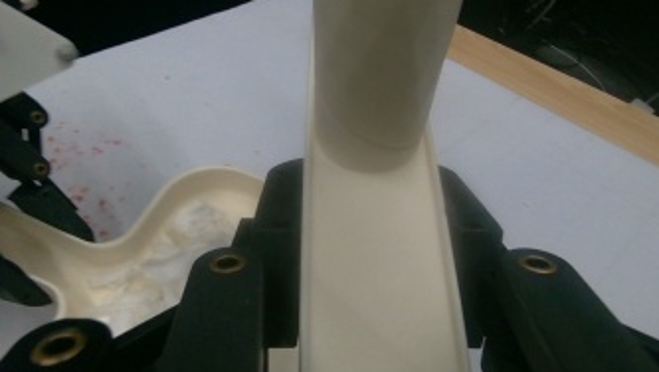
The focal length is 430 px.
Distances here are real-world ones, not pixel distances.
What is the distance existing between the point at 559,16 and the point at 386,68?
1.937 metres

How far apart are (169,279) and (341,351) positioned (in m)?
0.165

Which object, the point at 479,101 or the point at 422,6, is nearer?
the point at 422,6

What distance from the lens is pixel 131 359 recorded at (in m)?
0.065

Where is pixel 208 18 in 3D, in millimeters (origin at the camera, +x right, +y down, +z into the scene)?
(-119, -165, 421)

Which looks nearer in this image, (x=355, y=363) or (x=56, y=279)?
(x=355, y=363)

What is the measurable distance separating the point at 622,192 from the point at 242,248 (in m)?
0.290

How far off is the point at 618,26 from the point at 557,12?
0.726 ft

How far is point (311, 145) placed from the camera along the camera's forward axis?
3.67 inches

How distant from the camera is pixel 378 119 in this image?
0.084 meters

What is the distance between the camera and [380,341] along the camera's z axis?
7.0 cm

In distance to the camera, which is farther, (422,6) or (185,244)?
(185,244)

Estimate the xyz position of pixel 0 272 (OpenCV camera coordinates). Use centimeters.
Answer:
(-13.2, 3.5, 16.9)

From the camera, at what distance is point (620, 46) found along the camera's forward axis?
5.077 ft

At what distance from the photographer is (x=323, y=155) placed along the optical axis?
92 mm

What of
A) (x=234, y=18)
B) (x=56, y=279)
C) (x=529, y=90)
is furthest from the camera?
(x=234, y=18)

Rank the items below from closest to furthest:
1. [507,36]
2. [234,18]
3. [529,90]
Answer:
1. [529,90]
2. [234,18]
3. [507,36]

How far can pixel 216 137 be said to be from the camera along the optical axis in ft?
0.986

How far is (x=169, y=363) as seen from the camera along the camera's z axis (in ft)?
0.172

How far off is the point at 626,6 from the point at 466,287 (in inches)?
72.41

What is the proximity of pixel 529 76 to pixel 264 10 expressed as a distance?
26.7 cm

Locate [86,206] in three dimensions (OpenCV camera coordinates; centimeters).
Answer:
(-14.5, 1.2, 25.3)

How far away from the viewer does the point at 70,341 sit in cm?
6.0
